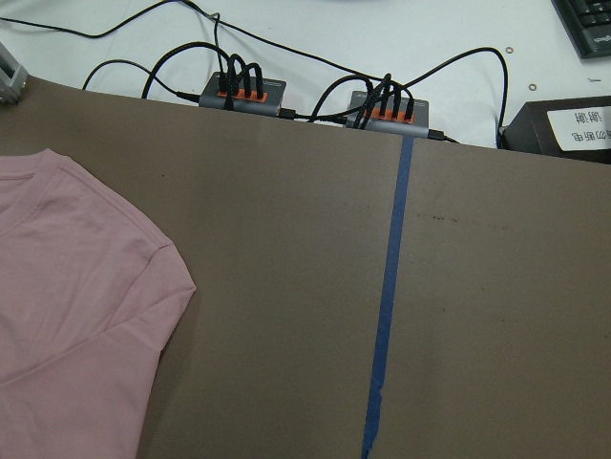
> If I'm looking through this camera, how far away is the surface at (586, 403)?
0.331 metres
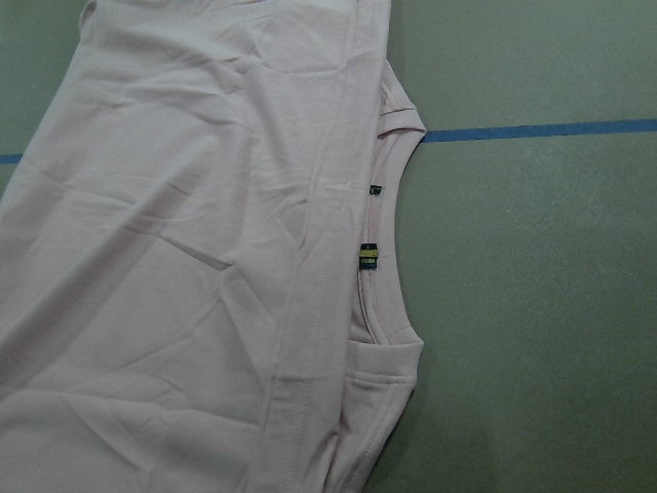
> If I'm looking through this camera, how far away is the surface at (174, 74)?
0.421 metres
